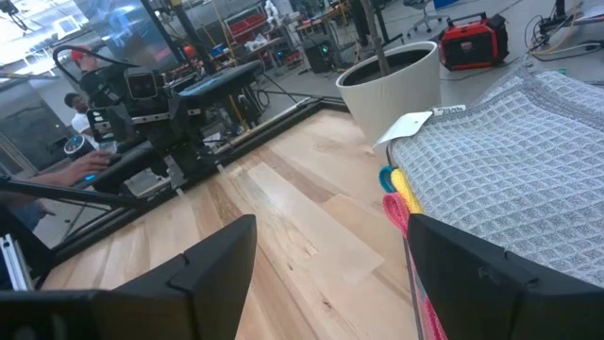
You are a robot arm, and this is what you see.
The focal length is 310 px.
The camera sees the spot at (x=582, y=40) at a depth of 2.3 meters.
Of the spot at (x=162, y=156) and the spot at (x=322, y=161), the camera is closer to the spot at (x=322, y=161).
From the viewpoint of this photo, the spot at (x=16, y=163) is 3.8 meters away.
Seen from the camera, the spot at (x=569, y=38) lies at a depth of 2.4 meters.
